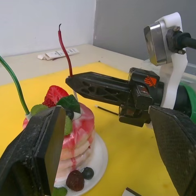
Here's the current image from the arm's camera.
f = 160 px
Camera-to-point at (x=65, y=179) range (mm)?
169
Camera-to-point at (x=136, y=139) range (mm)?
254
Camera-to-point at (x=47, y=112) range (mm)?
82
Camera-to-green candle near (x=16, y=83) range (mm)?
141
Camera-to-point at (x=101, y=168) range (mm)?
196
